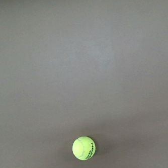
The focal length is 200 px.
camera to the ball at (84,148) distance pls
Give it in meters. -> 0.542 m
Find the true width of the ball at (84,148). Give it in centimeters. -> 6.8 cm
